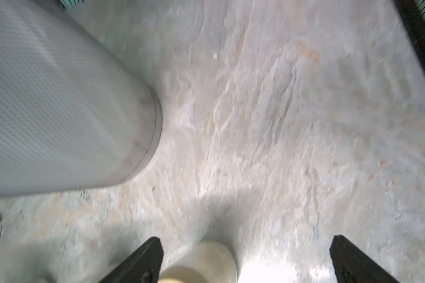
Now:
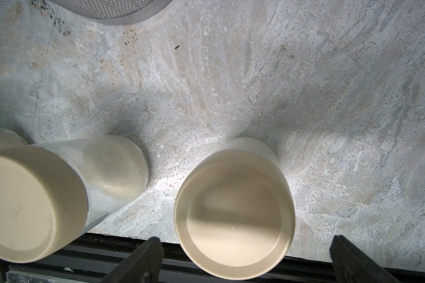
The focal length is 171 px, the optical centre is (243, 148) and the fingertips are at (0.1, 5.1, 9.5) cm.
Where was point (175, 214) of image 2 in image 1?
out of view
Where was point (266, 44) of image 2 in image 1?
[207, 172]
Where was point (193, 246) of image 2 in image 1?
out of view
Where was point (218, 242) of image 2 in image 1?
out of view
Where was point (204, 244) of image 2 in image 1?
out of view
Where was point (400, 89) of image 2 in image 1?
[304, 175]
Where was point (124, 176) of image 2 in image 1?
out of view
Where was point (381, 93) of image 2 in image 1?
[292, 181]
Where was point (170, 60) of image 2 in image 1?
[150, 197]
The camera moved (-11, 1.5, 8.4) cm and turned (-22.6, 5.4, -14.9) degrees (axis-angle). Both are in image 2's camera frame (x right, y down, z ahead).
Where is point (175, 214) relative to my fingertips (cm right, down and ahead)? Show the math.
In image 1: out of view, so can't triangulate
Depth by eye ~ 11.3 cm
Right of the camera ~ -4.5 cm
Down from the camera ~ 4.1 cm
From the fingertips = (right, down, depth) - fingertips = (-4.5, 4.1, 11.3) - (0.1, 5.1, 9.5) = (-4.6, -1.0, 1.8) cm
Between the fingers? no
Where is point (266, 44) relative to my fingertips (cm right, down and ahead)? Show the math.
In image 1: (207, 172)
Lens distortion: small
Corrected for the turn = (207, 172) rotated by (22.6, -5.4, 14.9) degrees = (192, 91)
Parallax in x = 192 - 266 = -74 px
Pixels from centre = 192 - 243 = -51 px
Depth = (focal length * move right - pixels from centre * move ahead) / parallax = (171 * (-11) - (-51) * 8.4) / (-74) = (-1881 - (-428.4)) / (-74) = -1452.6 / (-74) = 19.6 cm
Right of the camera ~ 2.6 cm
Down from the camera ~ -11.1 cm
From the fingertips = (right, down, depth) - fingertips = (2.6, -11.1, 19.6) - (0.1, 5.1, 9.5) = (2.5, -16.2, 10.1) cm
Between the fingers? no
